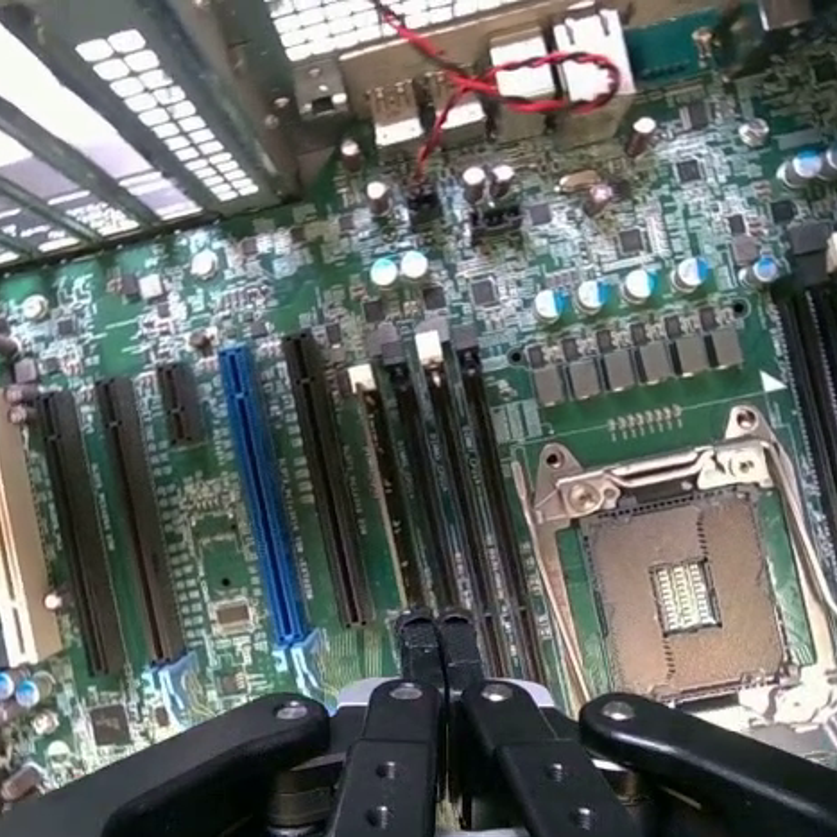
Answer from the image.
The breadth of the bare processor socket is about 5 cm.
By my estimate, the motherboard is 21 cm from the camera.
